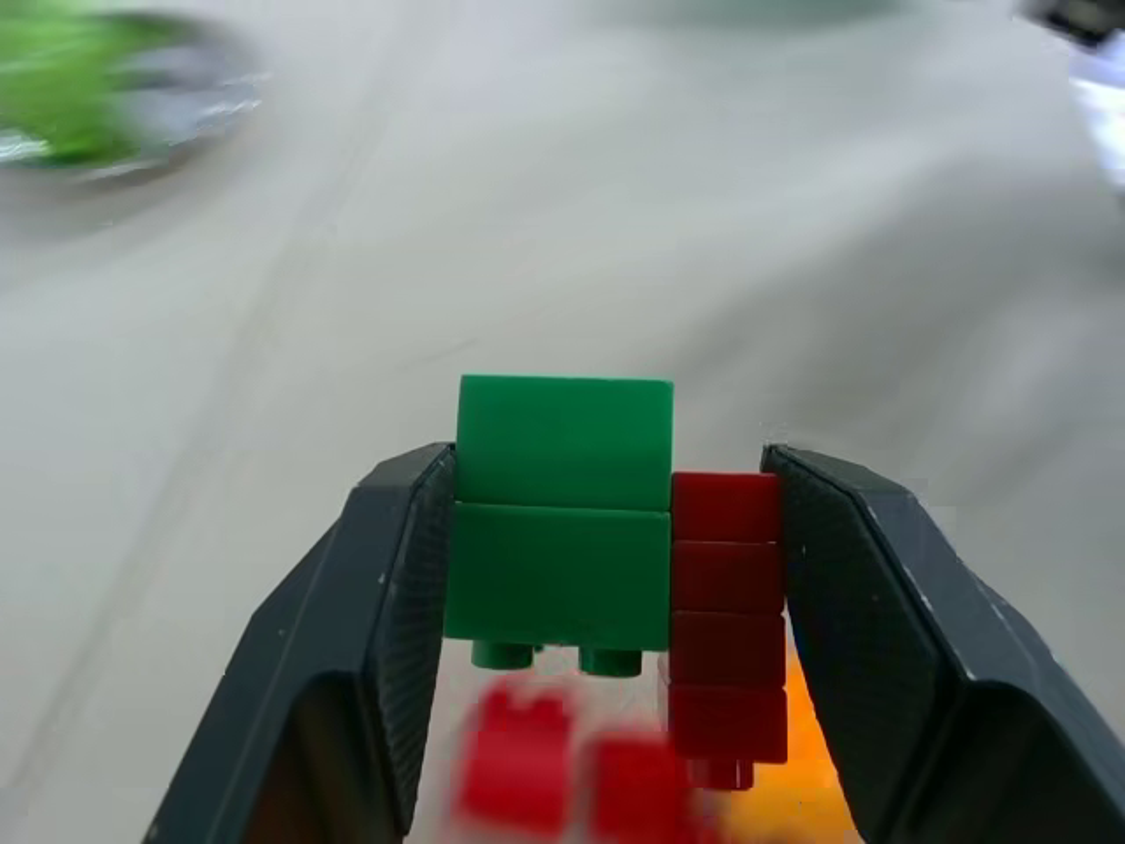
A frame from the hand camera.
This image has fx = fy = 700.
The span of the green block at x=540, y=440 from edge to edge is 2 cm.
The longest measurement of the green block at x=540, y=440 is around 3 cm.
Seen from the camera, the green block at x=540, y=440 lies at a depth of 10 cm.
